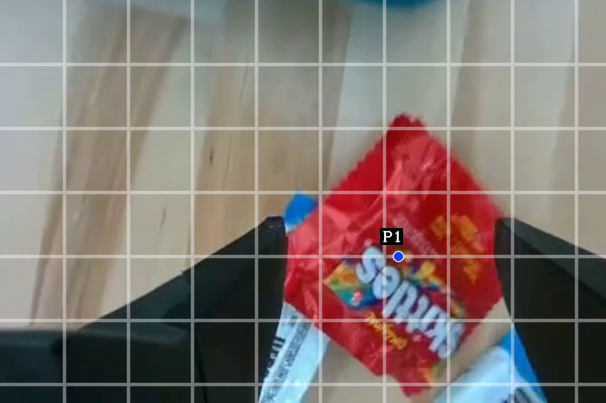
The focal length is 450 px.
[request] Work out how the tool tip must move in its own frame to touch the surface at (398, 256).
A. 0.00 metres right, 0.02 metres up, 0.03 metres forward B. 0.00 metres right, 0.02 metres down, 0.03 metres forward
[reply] B
